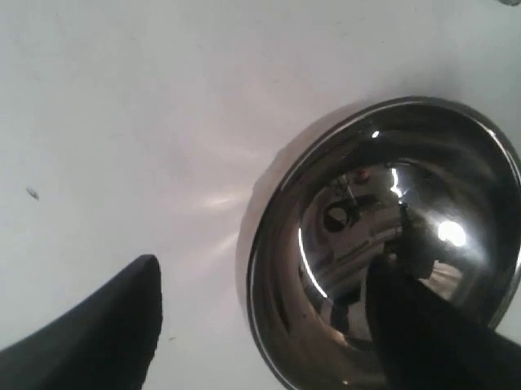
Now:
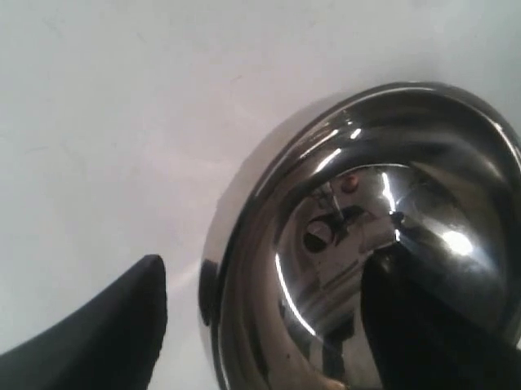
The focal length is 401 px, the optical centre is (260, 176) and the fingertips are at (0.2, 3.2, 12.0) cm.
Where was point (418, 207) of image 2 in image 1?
[421, 199]
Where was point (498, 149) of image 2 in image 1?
[493, 153]
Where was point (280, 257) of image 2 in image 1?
[302, 233]
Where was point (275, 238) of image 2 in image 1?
[298, 219]
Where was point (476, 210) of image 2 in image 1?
[472, 204]
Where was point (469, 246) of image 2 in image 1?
[463, 235]
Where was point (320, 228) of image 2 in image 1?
[337, 212]
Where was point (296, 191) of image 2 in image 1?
[317, 181]
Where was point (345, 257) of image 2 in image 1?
[357, 237]
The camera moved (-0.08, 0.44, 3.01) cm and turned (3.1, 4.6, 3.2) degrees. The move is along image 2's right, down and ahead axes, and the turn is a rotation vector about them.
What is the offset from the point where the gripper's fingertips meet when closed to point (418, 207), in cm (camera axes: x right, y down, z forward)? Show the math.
Match in image 1: (421, 199)
Lens distortion: small
With the camera's turn undone = (421, 199) rotated by (-3.1, -4.6, -3.2) degrees = (387, 212)
Disparity in x = 387 - 418 = -31 px
Pixels from centre = 387 - 260 = 127 px
Depth = (focal length × move right - pixels from centre × move ahead) / disparity = (401 × (-0.08) - 127 × 3.01) / (-31) = (-32.08 - 382.27) / (-31) = -414.35 / (-31) = 13.4 cm
Right of the camera = (x - centre x) × depth / focal length = (418 - 260) × 13.4 / 401 = 5.3 cm
Down from the camera = (y - centre y) × depth / focal length = (207 - 176) × 13.4 / 401 = 1.0 cm
From the fingertips = (right, down, depth) - fingertips = (5.3, 1.0, 13.4) - (0.2, 3.2, 12.0) = (5.1, -2.2, 1.4) cm
Between the fingers? no
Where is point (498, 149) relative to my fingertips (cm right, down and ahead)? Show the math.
Match in image 1: (493, 153)
Lens distortion: small
With the camera's turn undone = (493, 153) rotated by (-3.1, -4.6, -3.2) degrees = (450, 164)
Disparity in x = 450 - 498 = -48 px
Pixels from centre = 450 - 260 = 190 px
Depth = (focal length × move right - pixels from centre × move ahead) / disparity = (401 × (-0.08) - 190 × 3.01) / (-48) = (-32.08 - 571.9) / (-48) = -603.98 / (-48) = 12.6 cm
Right of the camera = (x - centre x) × depth / focal length = (498 - 260) × 12.6 / 401 = 7.5 cm
Down from the camera = (y - centre y) × depth / focal length = (149 - 176) × 12.6 / 401 = -0.8 cm
From the fingertips = (right, down, depth) - fingertips = (7.5, -0.8, 12.6) - (0.2, 3.2, 12.0) = (7.3, -4.0, 0.6) cm
Between the fingers? no
